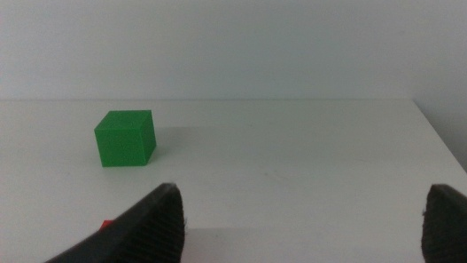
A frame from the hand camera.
The green cube measures seven centimetres across.
Measured from the camera, the green cube is forty-six centimetres away.
